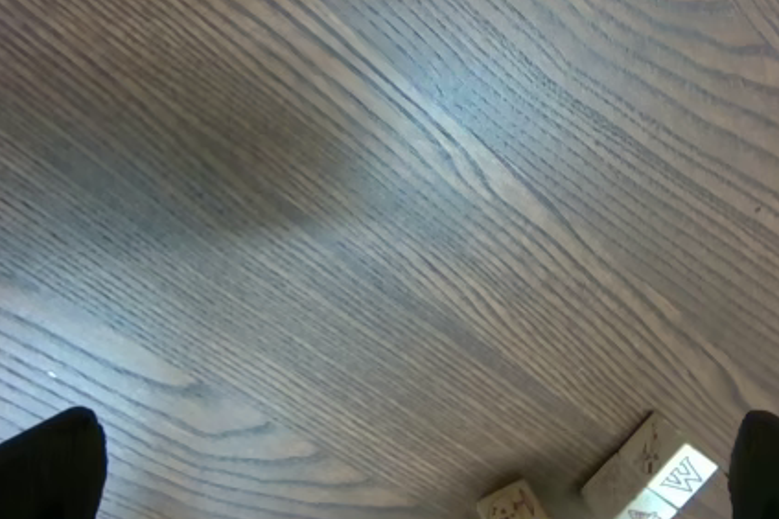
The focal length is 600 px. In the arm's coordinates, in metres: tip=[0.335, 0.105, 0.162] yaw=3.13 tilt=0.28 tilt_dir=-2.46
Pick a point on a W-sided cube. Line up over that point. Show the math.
W-sided cube: pixel (638, 490)
Spot straight below the gripper: (323, 202)
Error right in the picture ≈ 0.152 m
Error up in the picture ≈ -0.150 m
Picture right, in the arm's axes = (cos(yaw), sin(yaw)) = (cos(3.13), sin(3.13)) = (-1.000, 0.012)
Picture up, in the arm's axes = (-sin(yaw), cos(yaw)) = (-0.012, -1.000)
Move = error right × picture right + error up × picture up = 0.152 × (-1.000, 0.012) + (-0.150) × (-0.012, -1.000) = (-0.150, 0.152) m
Goal = tip + move = (0.335, 0.105) + (-0.150, 0.152) = (0.185, 0.257) m
Length of the move = √((-0.150)² + 0.152²) = 0.214 m
Lined up already (within 0.02 m)? 0.214 ≥ 0.02, so no
